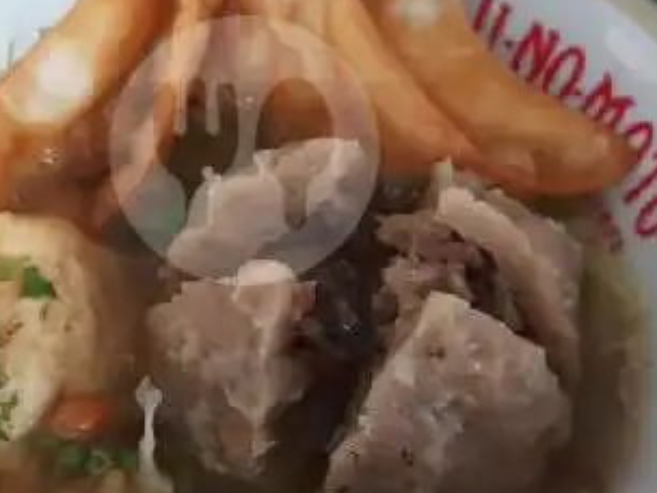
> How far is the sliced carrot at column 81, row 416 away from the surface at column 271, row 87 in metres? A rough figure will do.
0.07m.
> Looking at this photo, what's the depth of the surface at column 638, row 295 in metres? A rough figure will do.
0.40m.
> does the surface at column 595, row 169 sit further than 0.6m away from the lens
Nope.
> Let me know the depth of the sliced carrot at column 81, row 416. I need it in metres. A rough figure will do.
0.39m.
